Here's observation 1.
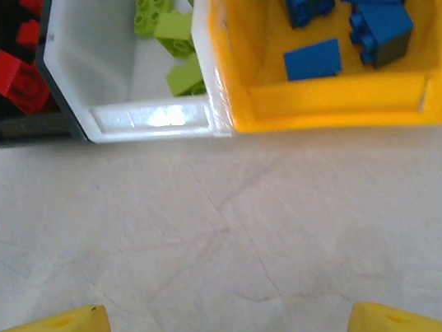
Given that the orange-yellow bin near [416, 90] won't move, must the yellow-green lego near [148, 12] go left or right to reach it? right
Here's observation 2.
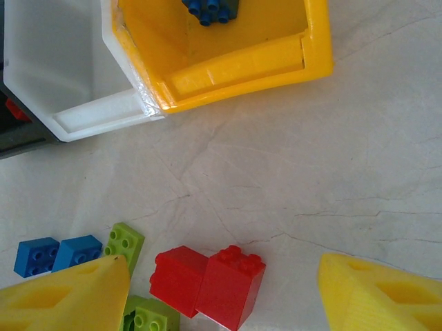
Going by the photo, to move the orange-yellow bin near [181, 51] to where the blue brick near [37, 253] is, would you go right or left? left
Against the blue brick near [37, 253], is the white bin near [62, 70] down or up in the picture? up
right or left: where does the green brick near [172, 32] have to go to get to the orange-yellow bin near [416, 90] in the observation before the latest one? right
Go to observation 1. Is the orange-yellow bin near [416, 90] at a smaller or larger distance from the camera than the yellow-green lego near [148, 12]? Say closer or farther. closer
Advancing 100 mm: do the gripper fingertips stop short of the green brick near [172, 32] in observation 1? yes
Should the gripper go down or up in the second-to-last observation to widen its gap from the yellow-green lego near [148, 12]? down
